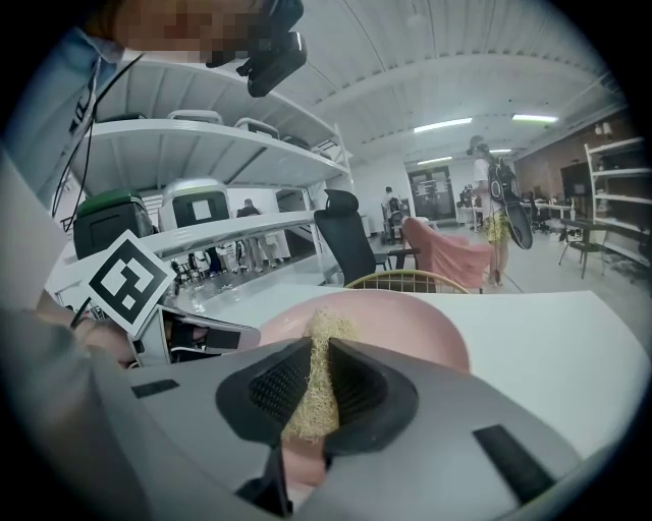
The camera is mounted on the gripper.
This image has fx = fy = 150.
| the point at column 416, row 158 z-depth | 4.01 meters |
| foreground pick, the point at column 216, row 175 vs the point at column 225, row 230 | The point at column 225, row 230 |
| camera-to-point at column 274, row 172 distance | 1.07 meters |
| depth reading for the point at column 200, row 171 | 0.70 meters |
| depth difference (the point at column 387, row 173 farther than the point at column 440, row 263) | 3.18 meters |
| d(the point at column 225, row 230, the point at column 440, row 263) | 1.37 meters |
